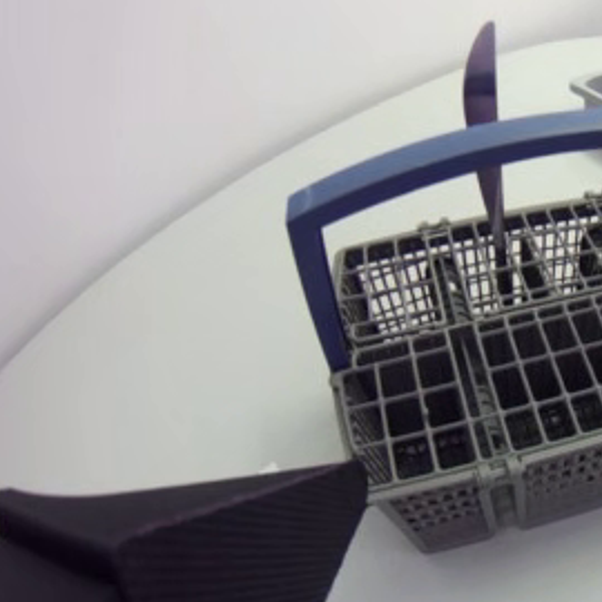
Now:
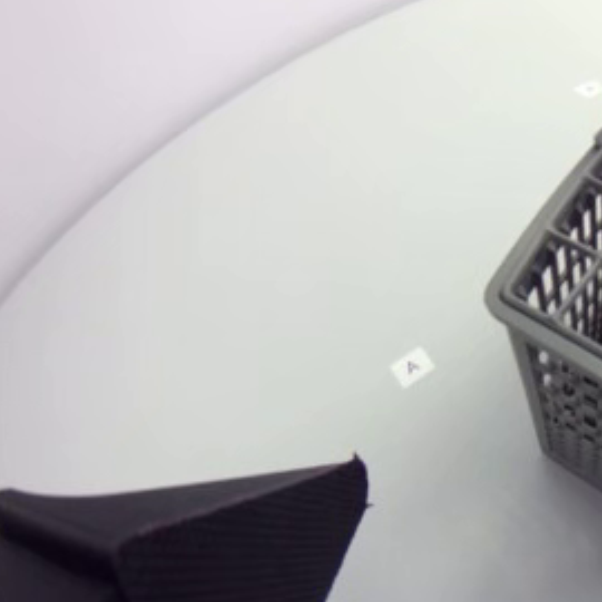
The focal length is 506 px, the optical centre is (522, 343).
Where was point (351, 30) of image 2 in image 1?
[235, 180]
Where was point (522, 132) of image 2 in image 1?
hidden
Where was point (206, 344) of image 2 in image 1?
[135, 458]
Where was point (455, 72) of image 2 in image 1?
hidden
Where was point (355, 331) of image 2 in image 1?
[233, 450]
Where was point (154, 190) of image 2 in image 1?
[87, 327]
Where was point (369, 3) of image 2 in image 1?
[248, 155]
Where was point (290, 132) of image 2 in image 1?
[186, 285]
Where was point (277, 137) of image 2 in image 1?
[177, 288]
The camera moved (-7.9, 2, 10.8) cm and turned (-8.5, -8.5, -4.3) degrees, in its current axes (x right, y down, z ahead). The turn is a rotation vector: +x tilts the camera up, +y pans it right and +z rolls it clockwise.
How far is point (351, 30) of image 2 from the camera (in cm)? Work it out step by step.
Match in image 1: (235, 180)
Lens distortion: too large to triangulate
Estimated depth ≈ 43.1 cm
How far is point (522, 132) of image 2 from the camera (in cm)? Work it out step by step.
Match in image 1: hidden, so can't triangulate
Estimated depth ≈ 30.7 cm
